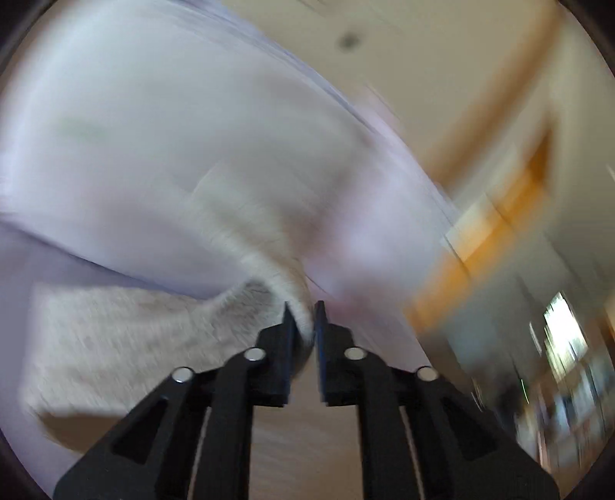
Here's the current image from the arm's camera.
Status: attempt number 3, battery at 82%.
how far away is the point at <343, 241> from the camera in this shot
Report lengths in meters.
Maybe 0.394 metres.

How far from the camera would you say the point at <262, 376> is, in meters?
Roughly 0.069 metres.

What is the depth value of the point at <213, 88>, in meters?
0.168 metres or so.

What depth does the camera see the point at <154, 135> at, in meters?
Roughly 0.156 metres from the viewpoint.

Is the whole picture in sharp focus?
No, much of the picture is blurred.

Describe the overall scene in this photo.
A black two-fingered gripper is holding a piece of pale grey cloth in an indoor room. Behind it are a lilac surface and a large, pale, blurry shape. The room on the right looks tilted and smeared by motion.

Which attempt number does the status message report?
Attempt 3

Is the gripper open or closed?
Nearly closed, pinching cloth

